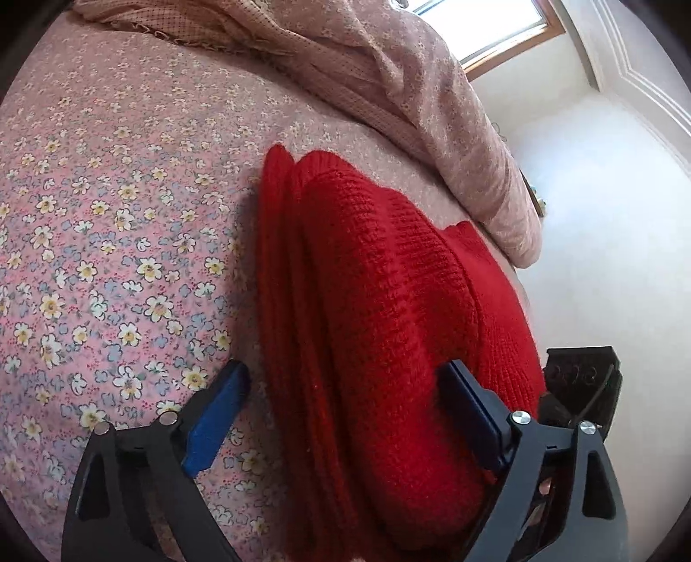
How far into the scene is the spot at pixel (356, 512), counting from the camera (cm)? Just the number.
7.3
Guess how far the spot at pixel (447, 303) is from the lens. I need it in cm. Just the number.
11.1
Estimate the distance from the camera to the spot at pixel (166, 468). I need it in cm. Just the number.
4.5
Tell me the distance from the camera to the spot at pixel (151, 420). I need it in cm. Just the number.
6.9
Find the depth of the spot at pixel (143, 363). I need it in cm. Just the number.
7.6
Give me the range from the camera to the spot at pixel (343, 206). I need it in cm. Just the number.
9.6
